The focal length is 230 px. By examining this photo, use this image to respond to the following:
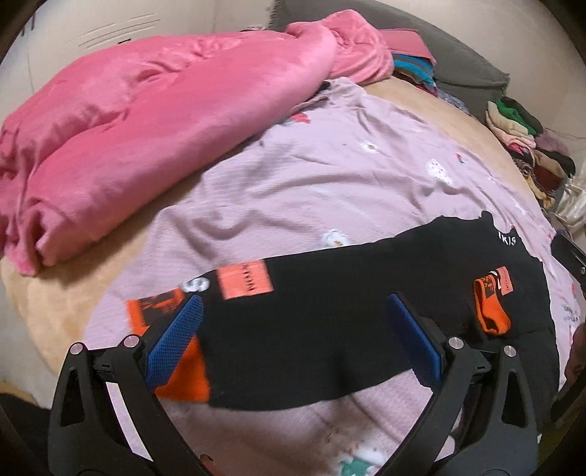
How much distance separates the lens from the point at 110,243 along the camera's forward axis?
0.190 m

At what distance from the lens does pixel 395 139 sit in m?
0.390

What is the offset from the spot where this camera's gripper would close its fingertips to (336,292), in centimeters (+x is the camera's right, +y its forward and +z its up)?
(3.9, 6.3, -1.7)

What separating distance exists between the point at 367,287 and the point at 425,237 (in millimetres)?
102

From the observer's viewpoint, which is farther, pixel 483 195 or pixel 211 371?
pixel 483 195

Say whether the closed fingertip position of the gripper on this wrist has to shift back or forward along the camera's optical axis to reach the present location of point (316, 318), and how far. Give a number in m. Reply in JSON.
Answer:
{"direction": "forward", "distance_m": 0.046}

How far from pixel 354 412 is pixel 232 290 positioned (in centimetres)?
13.9

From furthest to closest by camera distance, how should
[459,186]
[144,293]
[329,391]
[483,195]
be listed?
[483,195]
[459,186]
[144,293]
[329,391]

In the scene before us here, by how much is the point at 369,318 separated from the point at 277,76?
1.242 ft

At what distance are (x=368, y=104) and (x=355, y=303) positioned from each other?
46.3 cm

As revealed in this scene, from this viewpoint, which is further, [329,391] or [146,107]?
[146,107]

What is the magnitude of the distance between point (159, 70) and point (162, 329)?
1.399 feet

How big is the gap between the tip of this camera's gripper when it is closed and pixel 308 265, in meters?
0.077

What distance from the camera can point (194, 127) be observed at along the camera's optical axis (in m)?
0.214

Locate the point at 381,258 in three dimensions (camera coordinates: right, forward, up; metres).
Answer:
(0.093, 0.222, -0.026)

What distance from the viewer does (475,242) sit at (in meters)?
0.257

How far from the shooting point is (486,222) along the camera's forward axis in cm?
28.9

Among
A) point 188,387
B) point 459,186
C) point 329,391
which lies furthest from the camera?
point 459,186

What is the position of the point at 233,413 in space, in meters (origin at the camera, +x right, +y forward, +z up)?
(-0.043, 0.123, -0.132)

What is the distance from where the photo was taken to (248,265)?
0.191 m

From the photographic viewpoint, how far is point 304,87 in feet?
1.228

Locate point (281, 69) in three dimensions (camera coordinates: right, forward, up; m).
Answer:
(-0.019, 0.330, 0.297)

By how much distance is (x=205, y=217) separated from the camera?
189 mm

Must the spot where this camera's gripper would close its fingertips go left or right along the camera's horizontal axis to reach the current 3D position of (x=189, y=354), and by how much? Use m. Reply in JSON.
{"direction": "left", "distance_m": 0.074}

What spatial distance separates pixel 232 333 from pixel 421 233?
0.225 metres

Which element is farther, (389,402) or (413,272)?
(413,272)

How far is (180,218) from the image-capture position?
0.183 meters
